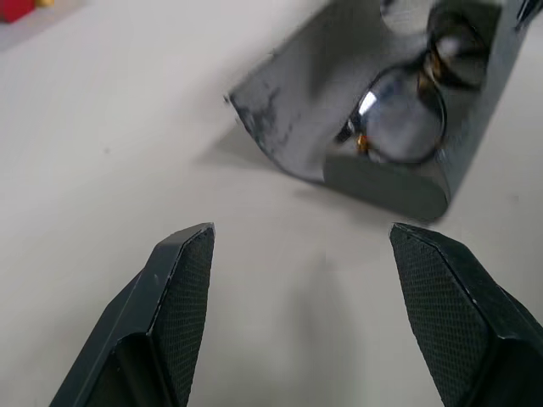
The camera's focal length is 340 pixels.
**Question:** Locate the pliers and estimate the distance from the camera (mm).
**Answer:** I can't see the pliers here.

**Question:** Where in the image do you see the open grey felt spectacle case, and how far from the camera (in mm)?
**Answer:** <407, 182>, 135 mm

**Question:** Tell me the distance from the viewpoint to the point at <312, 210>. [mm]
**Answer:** I'd say 162 mm.

